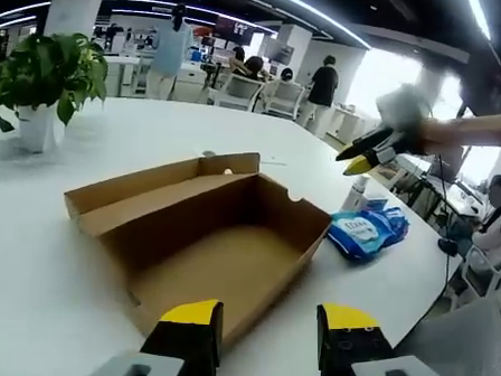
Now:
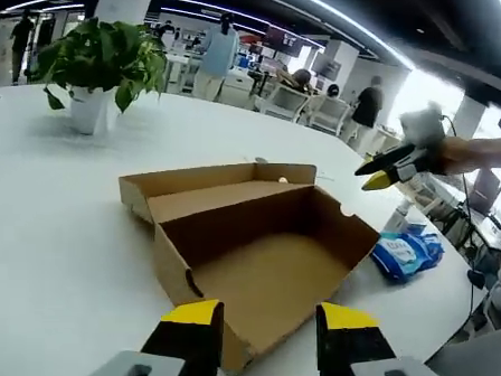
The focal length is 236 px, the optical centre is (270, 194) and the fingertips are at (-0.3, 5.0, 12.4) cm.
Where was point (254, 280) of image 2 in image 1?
[203, 279]
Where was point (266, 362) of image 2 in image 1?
[227, 359]
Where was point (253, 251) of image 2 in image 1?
[202, 249]
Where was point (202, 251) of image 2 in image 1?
[148, 256]
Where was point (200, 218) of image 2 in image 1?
[142, 223]
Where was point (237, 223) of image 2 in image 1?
[182, 222]
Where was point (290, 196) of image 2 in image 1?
[232, 187]
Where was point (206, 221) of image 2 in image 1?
[149, 225]
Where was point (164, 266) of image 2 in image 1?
[111, 277]
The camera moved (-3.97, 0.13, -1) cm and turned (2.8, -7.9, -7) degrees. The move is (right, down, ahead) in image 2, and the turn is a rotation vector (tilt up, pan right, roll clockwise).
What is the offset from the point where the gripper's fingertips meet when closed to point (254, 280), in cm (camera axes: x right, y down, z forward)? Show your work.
In image 1: (203, 279)
Lens distortion: too large to triangulate
Estimated depth ≈ 30.7 cm
Right of the camera ≈ -2.2 cm
Down from the camera ≈ 11.6 cm
Offset = (right, down, depth) − fingertips = (-2.2, 11.6, 30.7) − (-0.3, 5.0, 12.4) = (-1.9, 6.6, 18.3) cm
Between the fingers? no
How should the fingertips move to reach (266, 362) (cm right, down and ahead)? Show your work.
In image 1: (227, 359)
Lens distortion: too large to triangulate
Estimated depth ≈ 21.4 cm
Right of the camera ≈ -0.4 cm
Down from the camera ≈ 18.5 cm
Offset = (right, down, depth) − fingertips = (-0.4, 18.5, 21.4) − (-0.3, 5.0, 12.4) = (-0.1, 13.5, 9.0) cm
Between the fingers? no
